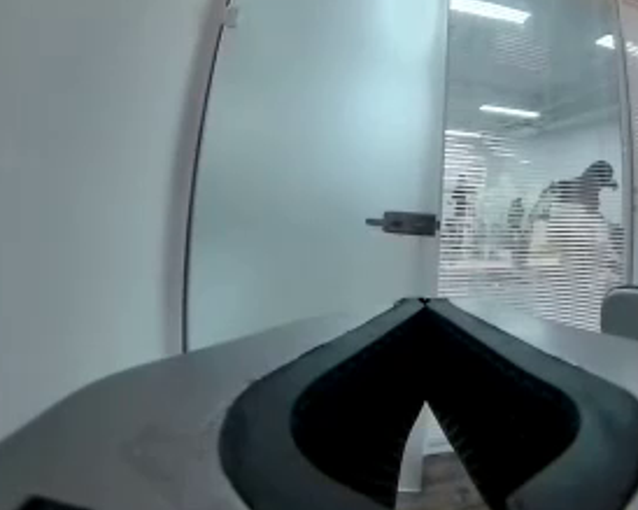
<question>What's the distance to pixel (x=180, y=248) from the camera position?</question>
<answer>1.35 m</answer>
<question>Relative to the camera, is the dark handle near (x=406, y=222) nearer than the person near (x=578, y=199)? (yes/no)</question>
<answer>yes</answer>
<question>Need depth of pixel (x=378, y=110) from the camera.</question>
<answer>1.23 m</answer>
<question>Compute the norm of the vector from the person near (x=578, y=199) to the dark handle near (x=406, y=222).</question>
<answer>0.92 m</answer>
<question>Is the separation between pixel (x=133, y=150) and the camera under 0.5 m? (yes/no)</question>
<answer>no</answer>
<question>Pixel (x=275, y=166) — depth?</question>
<answer>1.29 m</answer>
